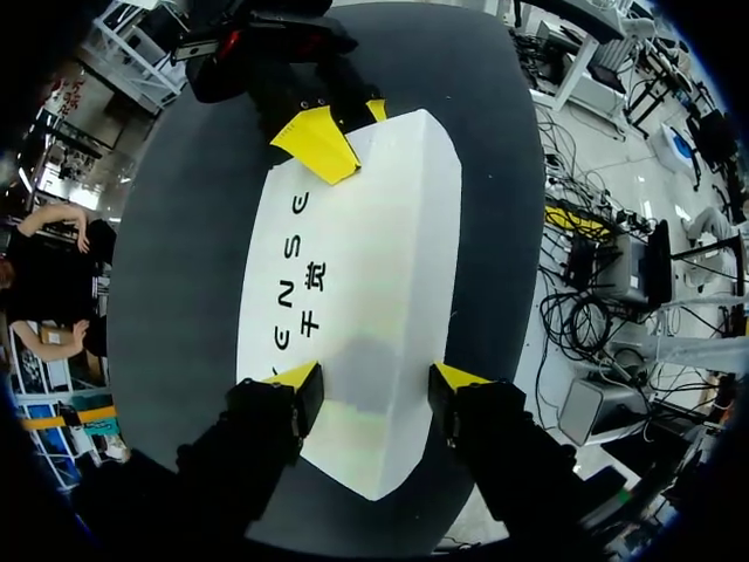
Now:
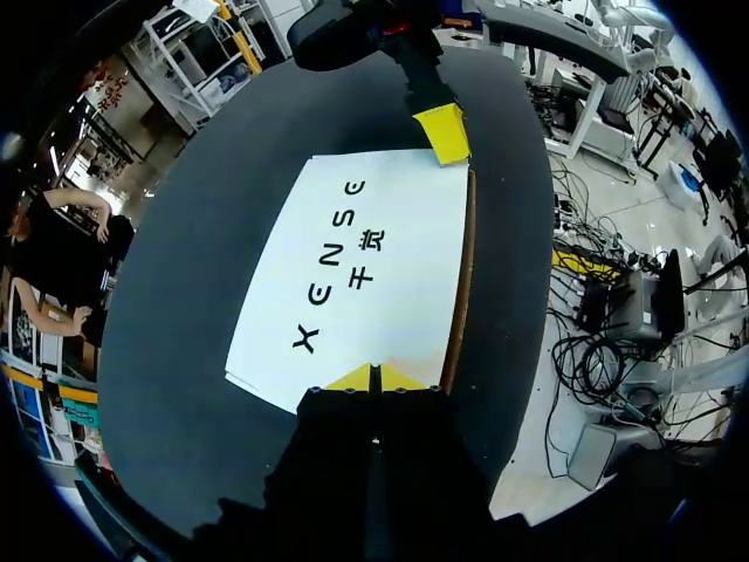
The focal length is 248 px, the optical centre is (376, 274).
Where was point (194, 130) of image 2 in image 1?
[160, 109]
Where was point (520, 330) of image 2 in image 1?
[501, 344]
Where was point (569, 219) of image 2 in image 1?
[555, 173]
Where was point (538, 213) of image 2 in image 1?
[529, 217]
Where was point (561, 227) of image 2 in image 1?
[547, 181]
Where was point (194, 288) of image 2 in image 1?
[185, 311]
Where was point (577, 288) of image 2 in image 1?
[564, 244]
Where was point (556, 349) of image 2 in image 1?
[544, 305]
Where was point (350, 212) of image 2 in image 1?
moved
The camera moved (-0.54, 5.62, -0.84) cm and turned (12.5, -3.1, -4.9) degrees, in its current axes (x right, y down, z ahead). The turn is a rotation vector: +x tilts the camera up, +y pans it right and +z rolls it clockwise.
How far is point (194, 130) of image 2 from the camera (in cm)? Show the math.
Match in image 1: (160, 109)
Lens distortion: too large to triangulate
Depth by eye ≈ 216.2 cm
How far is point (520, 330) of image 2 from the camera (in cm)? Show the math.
Match in image 1: (501, 344)
Lens distortion: too large to triangulate
Depth by eye ≈ 15.5 cm
